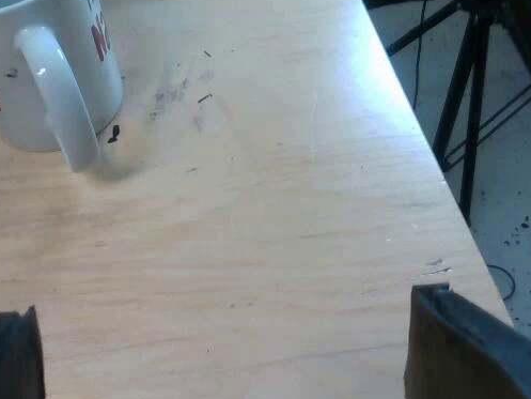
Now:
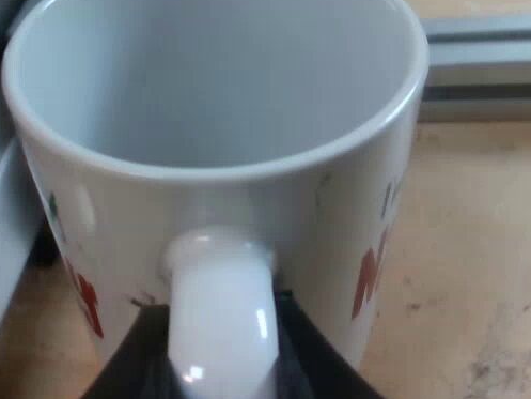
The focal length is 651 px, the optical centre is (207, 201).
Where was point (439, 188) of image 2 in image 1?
[127, 18]
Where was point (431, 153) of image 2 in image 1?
[120, 0]
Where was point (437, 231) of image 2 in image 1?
[129, 39]
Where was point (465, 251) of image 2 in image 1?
[145, 46]
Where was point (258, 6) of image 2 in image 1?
out of view
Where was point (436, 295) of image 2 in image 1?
[133, 70]
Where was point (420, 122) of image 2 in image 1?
out of view
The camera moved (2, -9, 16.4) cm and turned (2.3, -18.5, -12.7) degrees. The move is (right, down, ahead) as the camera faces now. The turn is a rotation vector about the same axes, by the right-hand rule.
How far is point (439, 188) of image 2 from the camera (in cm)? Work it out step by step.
Match in image 1: (127, 18)
Lens distortion: small
Without the rotation = (127, 18) rotated by (-2.3, 18.5, 12.7) degrees = (378, 52)
Disparity in y = 52 − 188 = -136 px
Pixels from centre = 52 − 201 = -149 px
Depth = (focal length × move down − pixels from centre × move ahead) ÷ disparity = (651 × (-9) − (-149) × 16.4) ÷ (-136) = (-5859 − (-2443.6)) ÷ (-136) = -3415.4 ÷ (-136) = 25.1 cm
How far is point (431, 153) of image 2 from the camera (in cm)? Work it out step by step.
Match in image 1: (120, 0)
Lens distortion: small
Without the rotation = (120, 0) rotated by (-2.3, 18.5, 12.7) degrees = (375, 34)
Disparity in y = 34 − 153 = -119 px
Pixels from centre = 34 − 201 = -167 px
Depth = (focal length × move down − pixels from centre × move ahead) ÷ disparity = (651 × (-9) − (-167) × 16.4) ÷ (-119) = (-5859 − (-2738.8)) ÷ (-119) = -3120.2 ÷ (-119) = 26.2 cm
